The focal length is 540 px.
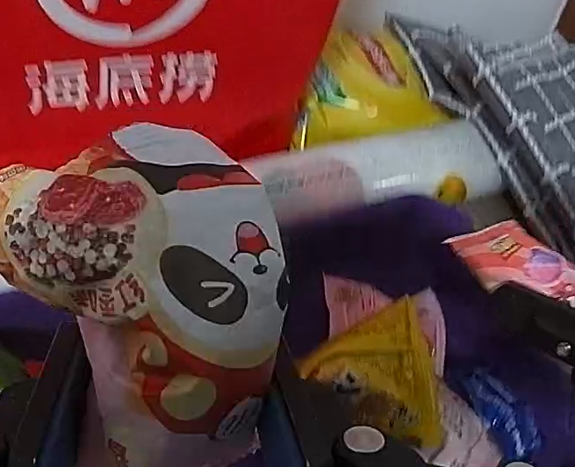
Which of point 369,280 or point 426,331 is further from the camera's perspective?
point 369,280

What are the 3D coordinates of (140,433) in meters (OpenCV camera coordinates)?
(-0.025, 0.036, 0.090)

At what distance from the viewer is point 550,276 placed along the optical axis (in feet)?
0.613

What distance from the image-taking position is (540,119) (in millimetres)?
406

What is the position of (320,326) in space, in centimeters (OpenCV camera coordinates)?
(1.8, 4.7, 27.4)

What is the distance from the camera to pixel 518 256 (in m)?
0.195

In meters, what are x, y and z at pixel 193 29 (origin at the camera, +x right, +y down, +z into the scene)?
(-0.042, -0.096, 0.238)

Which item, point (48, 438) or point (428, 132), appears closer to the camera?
point (48, 438)

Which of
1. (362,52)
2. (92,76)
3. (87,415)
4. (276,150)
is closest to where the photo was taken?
(87,415)

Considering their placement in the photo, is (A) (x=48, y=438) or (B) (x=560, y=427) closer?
(A) (x=48, y=438)

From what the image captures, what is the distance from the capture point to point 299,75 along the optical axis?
0.956 ft

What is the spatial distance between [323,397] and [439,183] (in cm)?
27.4

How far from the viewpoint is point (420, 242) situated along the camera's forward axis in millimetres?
314

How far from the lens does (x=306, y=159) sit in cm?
30.9

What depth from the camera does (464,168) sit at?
364 mm

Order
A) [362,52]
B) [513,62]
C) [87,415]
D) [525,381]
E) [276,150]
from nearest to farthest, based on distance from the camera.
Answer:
[87,415] → [525,381] → [276,150] → [362,52] → [513,62]

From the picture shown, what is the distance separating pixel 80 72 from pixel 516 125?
0.280 m

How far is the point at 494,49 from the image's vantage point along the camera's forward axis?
452 mm

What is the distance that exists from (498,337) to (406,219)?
0.288 ft

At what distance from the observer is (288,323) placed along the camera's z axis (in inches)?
10.71

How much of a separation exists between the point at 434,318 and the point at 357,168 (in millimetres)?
99

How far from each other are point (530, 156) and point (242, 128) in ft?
0.658

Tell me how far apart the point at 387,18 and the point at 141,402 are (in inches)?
16.81
